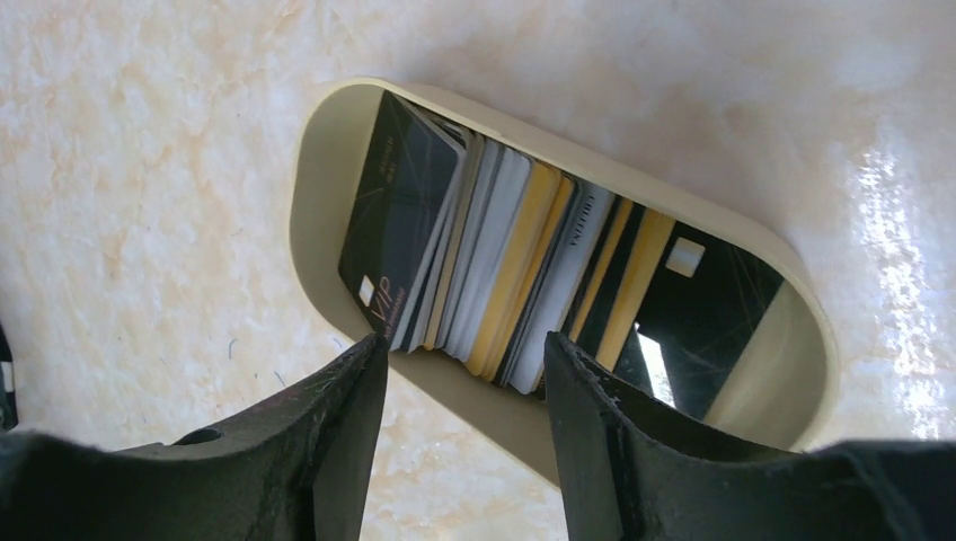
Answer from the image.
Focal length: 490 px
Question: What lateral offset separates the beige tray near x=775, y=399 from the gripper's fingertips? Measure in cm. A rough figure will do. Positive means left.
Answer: -9

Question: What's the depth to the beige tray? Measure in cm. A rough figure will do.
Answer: 14

